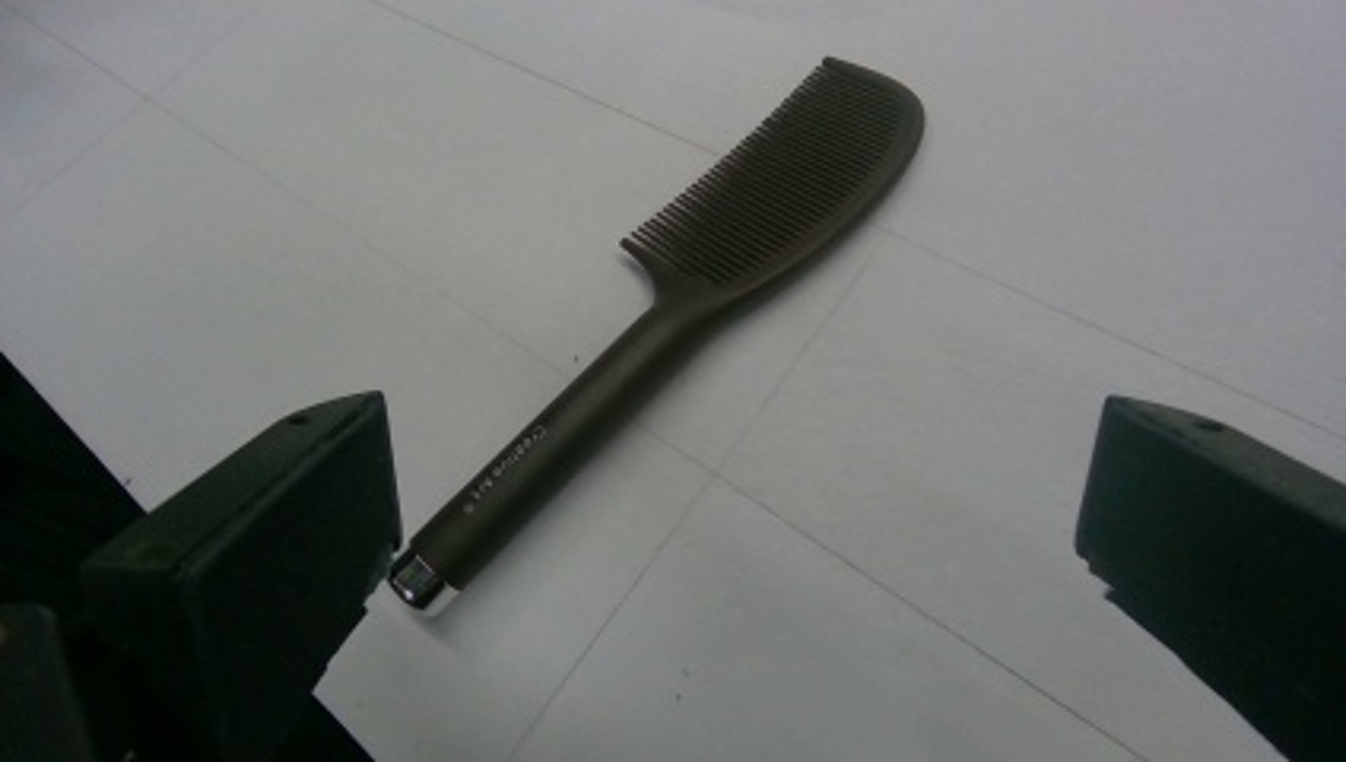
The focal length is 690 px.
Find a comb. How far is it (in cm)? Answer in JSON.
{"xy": [798, 182], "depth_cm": 22.0}
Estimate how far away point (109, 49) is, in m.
0.317
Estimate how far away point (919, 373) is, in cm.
19.1
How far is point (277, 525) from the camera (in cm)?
6.5
